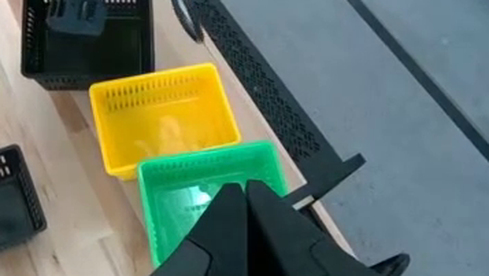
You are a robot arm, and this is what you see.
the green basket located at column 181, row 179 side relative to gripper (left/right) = left
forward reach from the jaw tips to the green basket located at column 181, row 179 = 37.4 cm
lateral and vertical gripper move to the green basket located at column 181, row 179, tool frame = left: 2.7 cm, down: 18.6 cm
